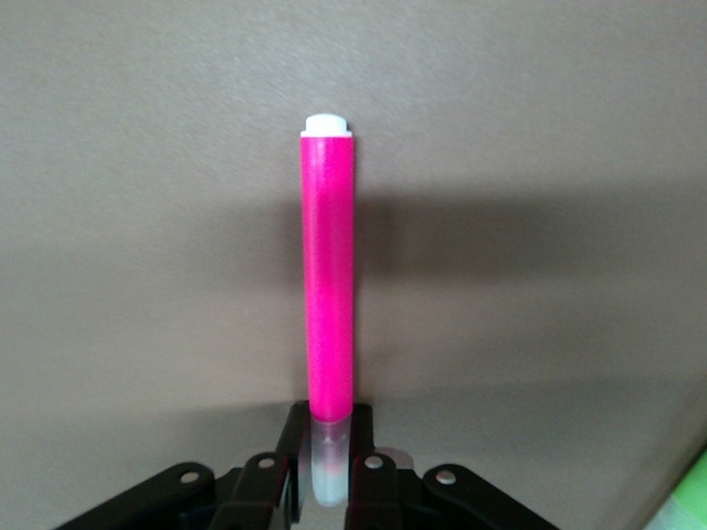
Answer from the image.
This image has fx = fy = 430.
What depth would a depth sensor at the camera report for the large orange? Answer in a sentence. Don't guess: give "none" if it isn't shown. none
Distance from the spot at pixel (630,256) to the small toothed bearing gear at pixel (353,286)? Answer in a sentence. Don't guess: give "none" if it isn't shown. none
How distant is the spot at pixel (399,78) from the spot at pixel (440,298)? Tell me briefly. Close to 0.069 m.
